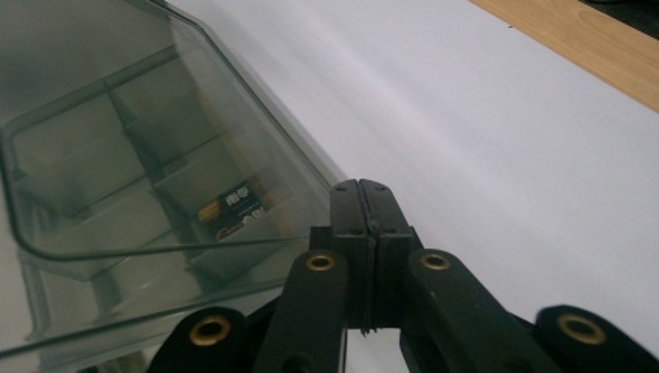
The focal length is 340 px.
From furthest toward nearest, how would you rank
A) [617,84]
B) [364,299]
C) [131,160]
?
1. [617,84]
2. [131,160]
3. [364,299]

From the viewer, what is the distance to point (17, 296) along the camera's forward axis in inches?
7.48

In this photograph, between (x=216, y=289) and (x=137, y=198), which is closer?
(x=216, y=289)

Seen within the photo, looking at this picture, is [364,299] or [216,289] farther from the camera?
[216,289]

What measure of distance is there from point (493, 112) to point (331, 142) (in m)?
0.11

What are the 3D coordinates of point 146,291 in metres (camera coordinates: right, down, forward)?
(-0.100, 0.058, 0.184)

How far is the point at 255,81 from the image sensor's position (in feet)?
0.85

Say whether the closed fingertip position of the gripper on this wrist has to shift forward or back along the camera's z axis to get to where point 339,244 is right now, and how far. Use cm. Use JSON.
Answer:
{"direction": "back", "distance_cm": 3.5}

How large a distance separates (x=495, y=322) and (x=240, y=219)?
0.16m

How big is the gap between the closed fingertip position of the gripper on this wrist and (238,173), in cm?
11.0

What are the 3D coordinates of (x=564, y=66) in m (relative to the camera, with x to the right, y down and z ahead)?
(0.173, -0.088, 0.245)

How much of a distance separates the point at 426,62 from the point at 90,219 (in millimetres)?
255

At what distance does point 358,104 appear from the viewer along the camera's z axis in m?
0.24

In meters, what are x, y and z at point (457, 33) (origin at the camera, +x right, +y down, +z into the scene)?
(0.104, -0.123, 0.271)

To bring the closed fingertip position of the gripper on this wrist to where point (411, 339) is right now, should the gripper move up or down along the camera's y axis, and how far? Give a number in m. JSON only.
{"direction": "down", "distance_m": 0.027}

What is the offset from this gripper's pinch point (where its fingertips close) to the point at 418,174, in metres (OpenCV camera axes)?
(0.047, -0.014, 0.098)

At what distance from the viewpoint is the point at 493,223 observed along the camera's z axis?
192mm

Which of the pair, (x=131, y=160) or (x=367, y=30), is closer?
(x=131, y=160)

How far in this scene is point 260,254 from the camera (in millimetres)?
188

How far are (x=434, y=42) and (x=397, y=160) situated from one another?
4.62 inches

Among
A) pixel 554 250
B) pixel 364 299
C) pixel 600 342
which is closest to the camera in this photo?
pixel 600 342

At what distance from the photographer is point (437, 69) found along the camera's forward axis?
25.3cm

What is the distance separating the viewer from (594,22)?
0.29 m

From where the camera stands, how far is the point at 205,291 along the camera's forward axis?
0.18 meters

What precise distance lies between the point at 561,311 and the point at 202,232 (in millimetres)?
175

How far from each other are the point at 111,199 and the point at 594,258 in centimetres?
28.5

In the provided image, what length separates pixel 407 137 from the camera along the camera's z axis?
0.737ft
